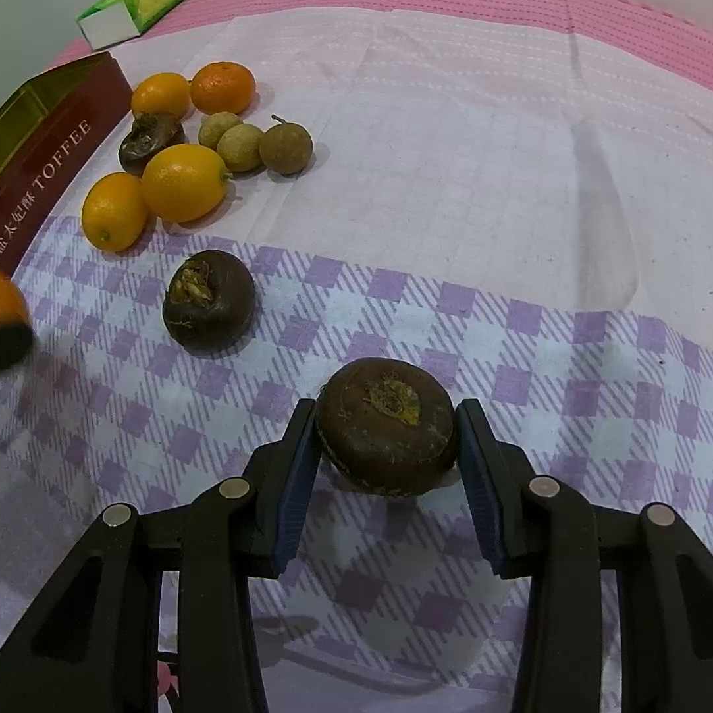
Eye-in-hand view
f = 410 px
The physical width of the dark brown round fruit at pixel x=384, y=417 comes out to 3cm.
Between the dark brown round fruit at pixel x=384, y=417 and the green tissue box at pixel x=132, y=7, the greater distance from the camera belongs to the green tissue box.
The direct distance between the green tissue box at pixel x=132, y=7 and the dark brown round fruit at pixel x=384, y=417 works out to 51cm.
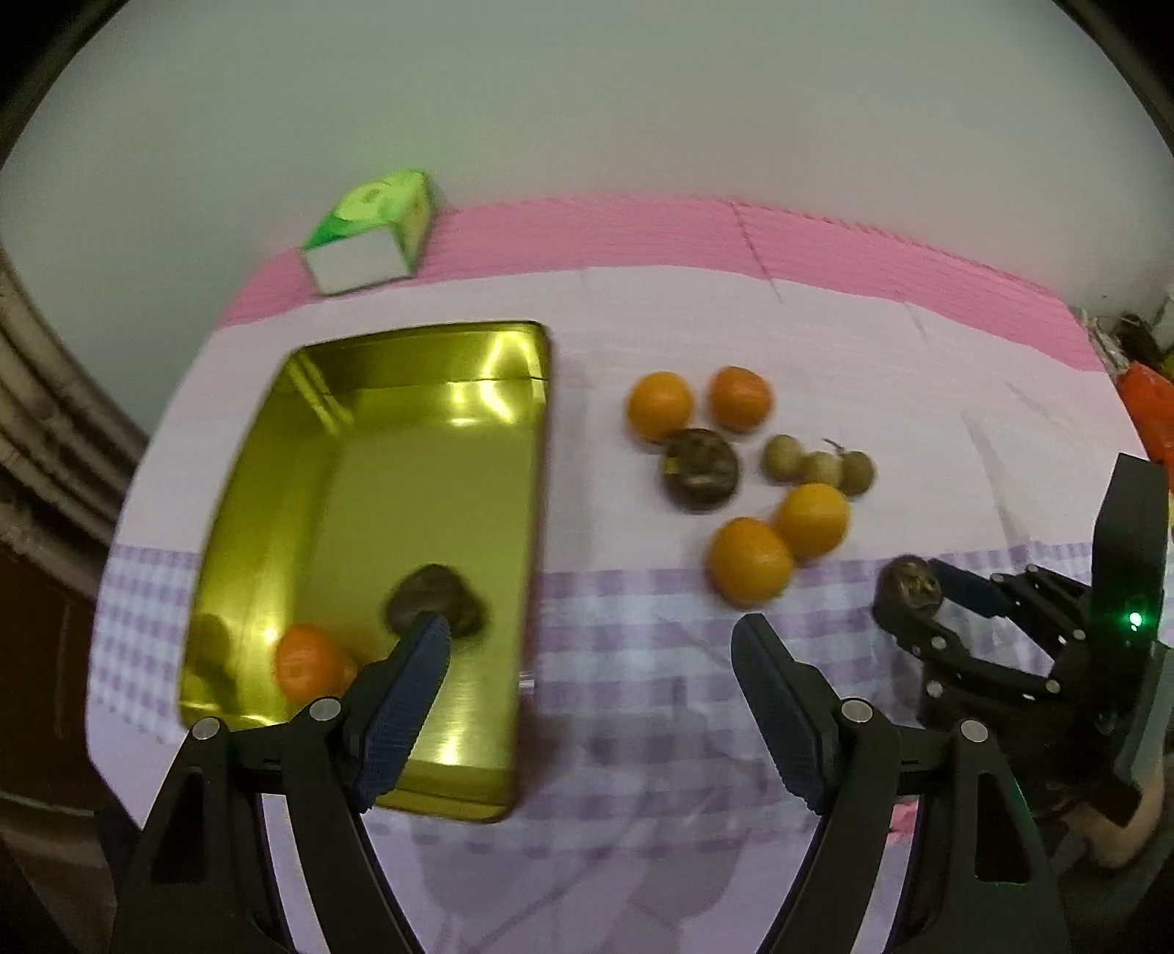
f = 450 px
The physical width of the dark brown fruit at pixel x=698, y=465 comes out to 4cm.
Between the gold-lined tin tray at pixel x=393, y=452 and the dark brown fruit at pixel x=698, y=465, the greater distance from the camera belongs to the gold-lined tin tray.
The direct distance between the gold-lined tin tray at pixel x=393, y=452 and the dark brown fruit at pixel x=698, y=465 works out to 17cm.
